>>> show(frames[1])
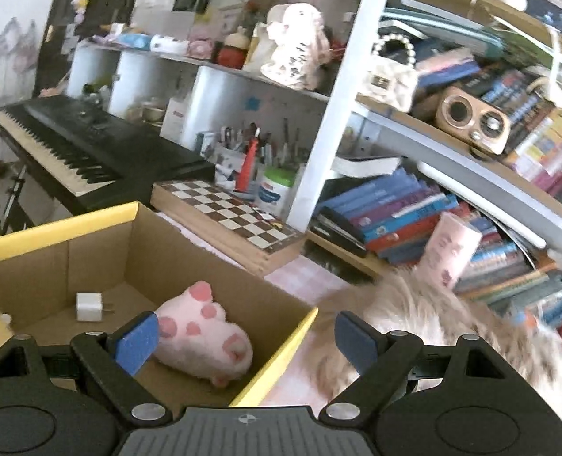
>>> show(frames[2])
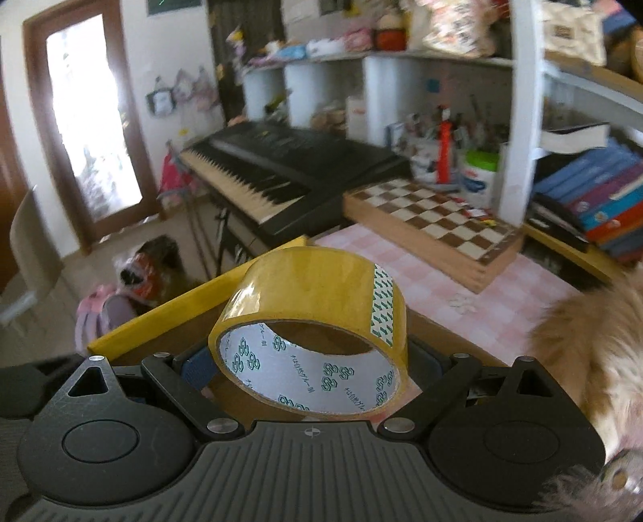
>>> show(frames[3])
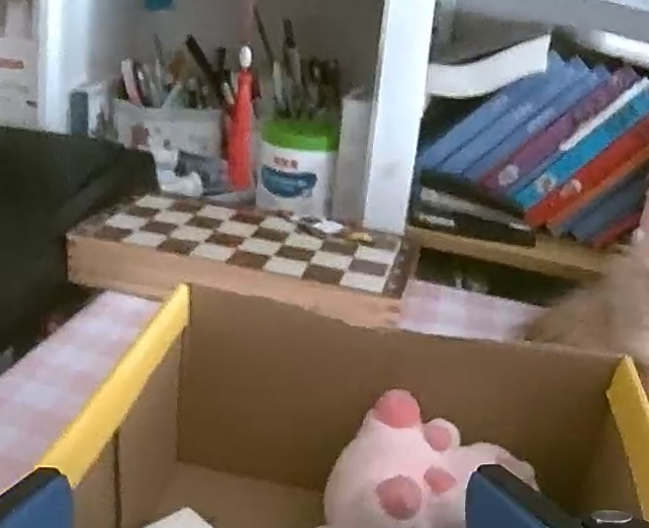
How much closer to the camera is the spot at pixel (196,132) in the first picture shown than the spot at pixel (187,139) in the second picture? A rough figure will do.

1231 mm.

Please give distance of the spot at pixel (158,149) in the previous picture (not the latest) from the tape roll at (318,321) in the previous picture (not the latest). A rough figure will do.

2475 mm.

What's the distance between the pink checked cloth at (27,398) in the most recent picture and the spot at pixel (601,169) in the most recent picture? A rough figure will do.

573 mm.

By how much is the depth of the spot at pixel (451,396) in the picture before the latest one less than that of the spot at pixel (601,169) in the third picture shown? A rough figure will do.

662 mm.

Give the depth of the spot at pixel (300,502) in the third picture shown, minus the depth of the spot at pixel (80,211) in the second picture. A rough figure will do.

-1565 mm.

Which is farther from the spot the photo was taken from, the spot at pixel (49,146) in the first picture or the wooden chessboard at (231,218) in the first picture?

The spot at pixel (49,146) in the first picture.

